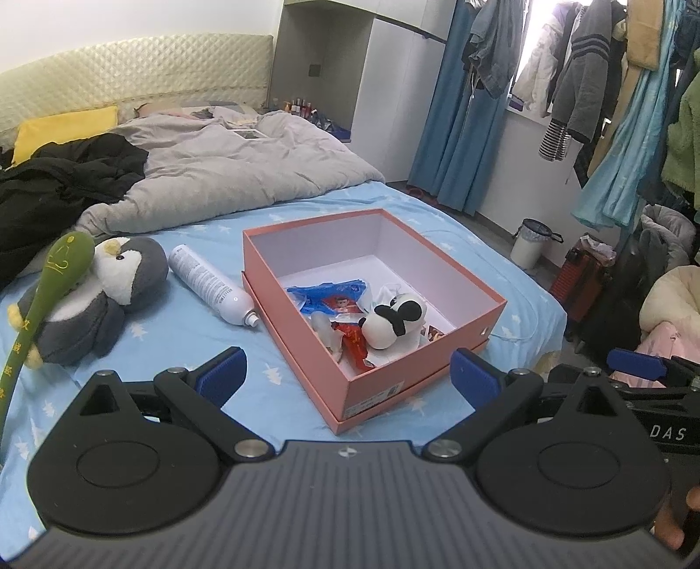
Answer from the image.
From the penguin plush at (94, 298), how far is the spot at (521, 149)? ~2.44 m
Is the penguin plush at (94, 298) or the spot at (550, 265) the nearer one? The penguin plush at (94, 298)
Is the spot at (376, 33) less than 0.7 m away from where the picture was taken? No
